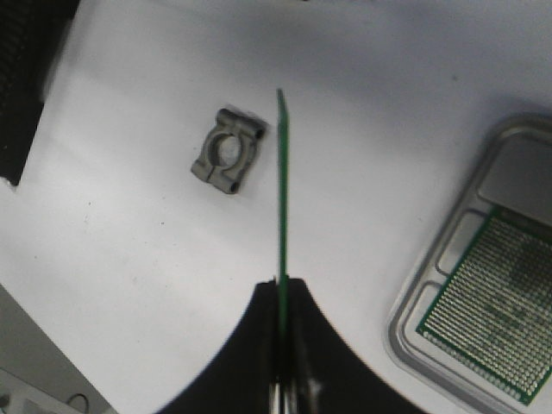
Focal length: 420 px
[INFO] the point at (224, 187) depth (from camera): 29.3 cm.
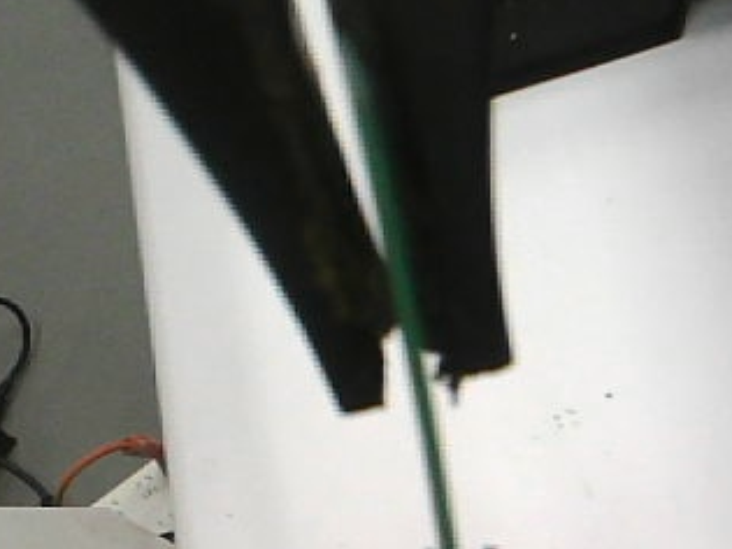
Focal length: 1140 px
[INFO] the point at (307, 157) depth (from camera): 9.2 cm.
